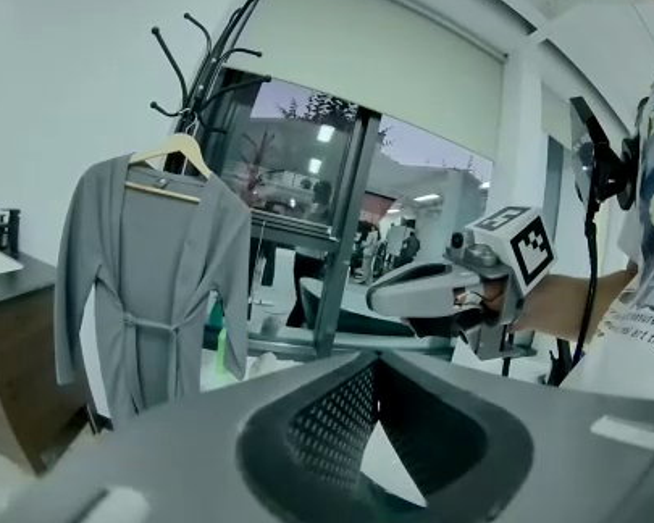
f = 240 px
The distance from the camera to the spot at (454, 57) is 911 millimeters.
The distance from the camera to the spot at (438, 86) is 939 millimeters.
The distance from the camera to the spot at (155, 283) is 533 millimeters.
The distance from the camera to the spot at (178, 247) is 532 millimeters.
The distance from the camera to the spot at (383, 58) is 892 millimeters.
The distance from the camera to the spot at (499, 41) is 835 millimeters.
